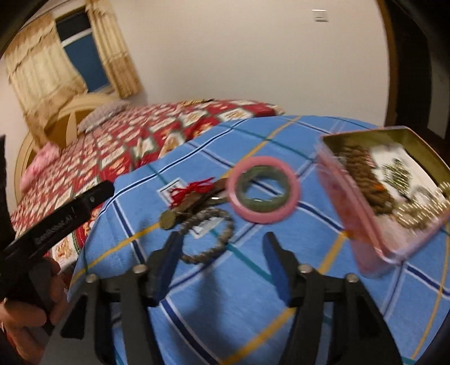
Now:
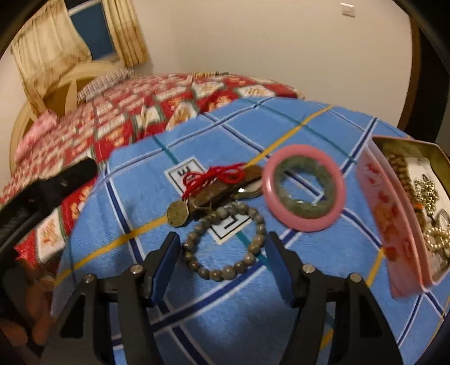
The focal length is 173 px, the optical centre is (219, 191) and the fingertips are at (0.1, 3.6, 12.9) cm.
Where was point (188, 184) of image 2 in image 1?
[173, 197]
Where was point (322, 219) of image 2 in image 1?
[278, 212]
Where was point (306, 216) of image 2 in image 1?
[263, 211]
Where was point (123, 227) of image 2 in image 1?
[127, 233]
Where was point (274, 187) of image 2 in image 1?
[237, 191]
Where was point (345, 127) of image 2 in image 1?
[308, 133]
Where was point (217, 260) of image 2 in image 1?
[195, 249]
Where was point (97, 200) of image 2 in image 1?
[106, 215]
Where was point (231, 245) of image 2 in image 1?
[206, 238]
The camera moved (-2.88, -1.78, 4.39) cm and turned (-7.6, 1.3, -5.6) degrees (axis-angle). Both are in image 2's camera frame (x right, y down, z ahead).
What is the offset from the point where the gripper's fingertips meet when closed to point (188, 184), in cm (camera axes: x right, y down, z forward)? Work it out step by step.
Same point in image 1: (173, 197)
Lens distortion: small
Corrected for the turn = (173, 197) rotated by (7.6, -1.3, 5.6) degrees = (169, 169)
Parallax in x = 169 - 188 = -19 px
Pixels from centre = 169 - 219 = -50 px
Depth = (focal length · move right - pixels from centre · move ahead) / parallax = (173 · (-2.88) - (-50) · 4.39) / (-19) = (-498.24 - (-219.5)) / (-19) = -278.74 / (-19) = 14.7 cm
Right of the camera = (x - centre x) · depth / focal length = (188 - 219) · 14.7 / 173 = -2.6 cm
Down from the camera = (y - centre y) · depth / focal length = (184 - 191) · 14.7 / 173 = -0.6 cm
Offset = (right, down, depth) - fingertips = (-2.6, -0.6, 14.7) - (0.1, 3.6, 12.9) = (-2.7, -4.2, 1.8) cm
Is that point where the fingertips would close? no
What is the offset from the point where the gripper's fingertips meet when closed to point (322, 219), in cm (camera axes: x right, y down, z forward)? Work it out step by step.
Same point in image 1: (278, 212)
Lens distortion: too large to triangulate
Depth by eye ≈ 11.5 cm
Right of the camera ≈ 7.9 cm
Down from the camera ≈ 2.1 cm
Offset = (right, down, depth) - fingertips = (7.9, 2.1, 11.5) - (0.1, 3.6, 12.9) = (7.8, -1.5, -1.4) cm
Is that point where the fingertips would close? no
